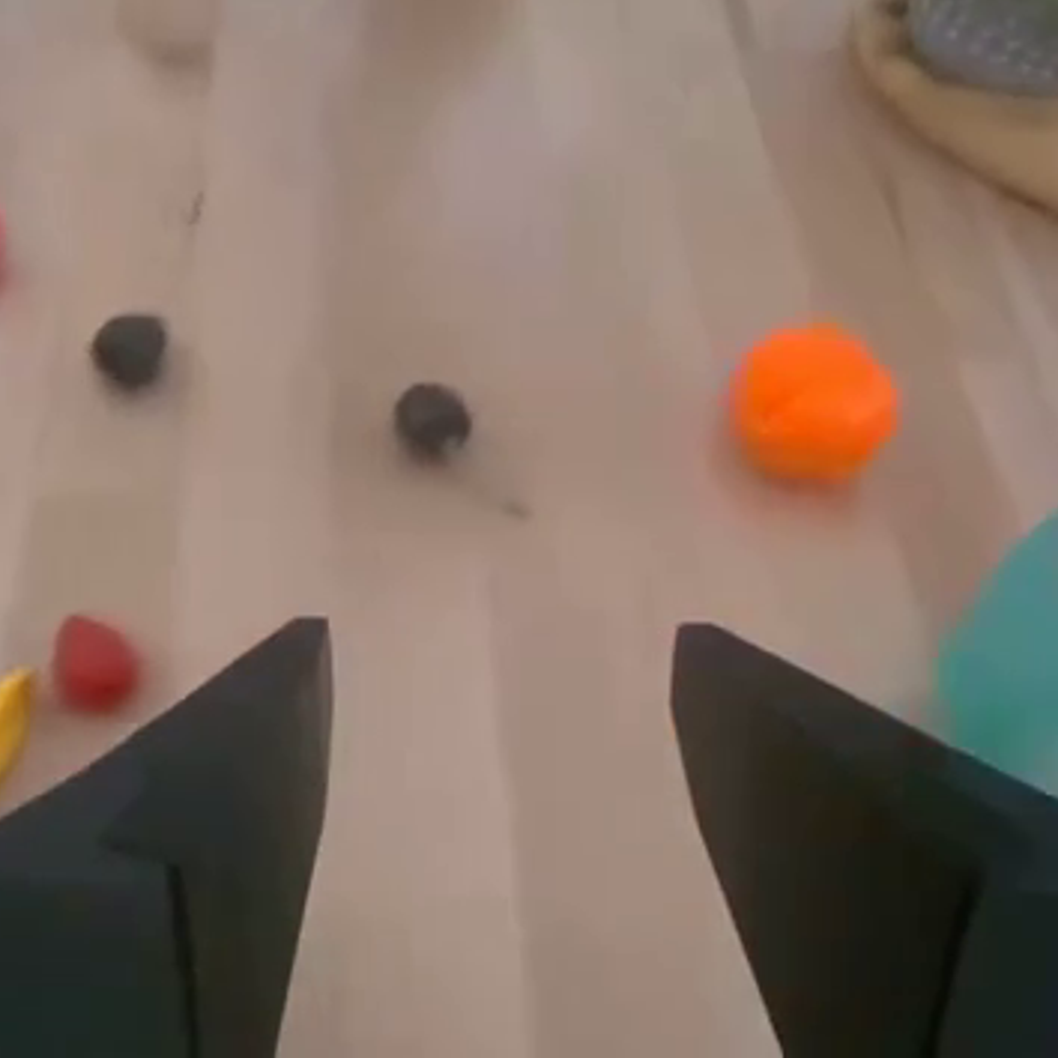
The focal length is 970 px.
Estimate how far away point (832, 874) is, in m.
0.07
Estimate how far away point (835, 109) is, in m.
0.43
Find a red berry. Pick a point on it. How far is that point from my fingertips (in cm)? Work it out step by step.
Where the fingertips would meet: at (515, 675), depth ≈ 10.9 cm
Red berry: at (97, 659), depth ≈ 26.0 cm
Ahead = object depth - fingertip depth = 26.0 - 10.9 = 15.1 cm
Right of the fingertips ≈ -9.8 cm
Down from the fingertips ≈ 2.1 cm
Straight-line distance = sqrt(ahead^2 + right^2 + down^2) = sqrt(15.1^2 + (-9.8)^2 + 2.1^2) = 18.1 cm
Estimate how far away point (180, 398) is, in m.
0.33
